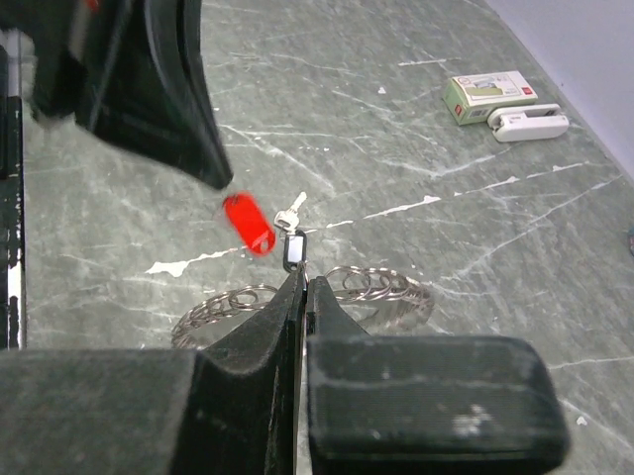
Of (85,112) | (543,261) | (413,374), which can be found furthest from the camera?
(543,261)

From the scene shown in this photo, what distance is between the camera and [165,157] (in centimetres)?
23.4

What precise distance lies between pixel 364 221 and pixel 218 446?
0.40 meters

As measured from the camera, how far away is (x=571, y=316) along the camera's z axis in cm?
40.8

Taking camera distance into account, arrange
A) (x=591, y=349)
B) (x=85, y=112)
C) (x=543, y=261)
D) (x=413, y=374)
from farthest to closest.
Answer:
(x=543, y=261)
(x=591, y=349)
(x=85, y=112)
(x=413, y=374)

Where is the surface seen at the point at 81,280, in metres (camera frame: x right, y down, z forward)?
(-0.225, 0.042, 0.358)

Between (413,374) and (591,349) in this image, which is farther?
(591,349)

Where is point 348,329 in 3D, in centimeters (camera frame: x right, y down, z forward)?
(0.5, 2.2, 9.0)

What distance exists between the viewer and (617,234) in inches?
18.43

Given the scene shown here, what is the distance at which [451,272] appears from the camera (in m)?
0.41

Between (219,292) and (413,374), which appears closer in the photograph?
(413,374)

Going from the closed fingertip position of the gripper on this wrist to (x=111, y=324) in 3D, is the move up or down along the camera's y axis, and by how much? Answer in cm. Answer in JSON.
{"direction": "down", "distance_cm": 6.3}

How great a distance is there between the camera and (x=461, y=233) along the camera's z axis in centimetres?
43.9

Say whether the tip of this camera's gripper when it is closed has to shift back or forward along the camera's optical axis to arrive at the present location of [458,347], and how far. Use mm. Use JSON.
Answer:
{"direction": "back", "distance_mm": 115}

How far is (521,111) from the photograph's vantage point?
19.94 inches

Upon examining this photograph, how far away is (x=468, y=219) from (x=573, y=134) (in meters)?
0.24

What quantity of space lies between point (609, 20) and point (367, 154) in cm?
38.5

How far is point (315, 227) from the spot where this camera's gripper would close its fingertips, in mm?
269

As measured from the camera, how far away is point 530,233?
0.45 metres

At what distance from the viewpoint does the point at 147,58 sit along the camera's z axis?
18.8 centimetres

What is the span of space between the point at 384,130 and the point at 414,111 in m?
0.06

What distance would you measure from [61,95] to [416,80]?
0.47 metres

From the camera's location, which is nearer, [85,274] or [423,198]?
[85,274]

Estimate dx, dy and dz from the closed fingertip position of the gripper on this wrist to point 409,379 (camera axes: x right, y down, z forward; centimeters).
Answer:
(1.0, -0.5, -11.7)

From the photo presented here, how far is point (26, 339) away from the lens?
0.33 meters

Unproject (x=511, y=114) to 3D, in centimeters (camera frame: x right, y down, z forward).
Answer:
(24.3, -15.7, 50.2)

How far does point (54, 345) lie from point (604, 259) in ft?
1.88
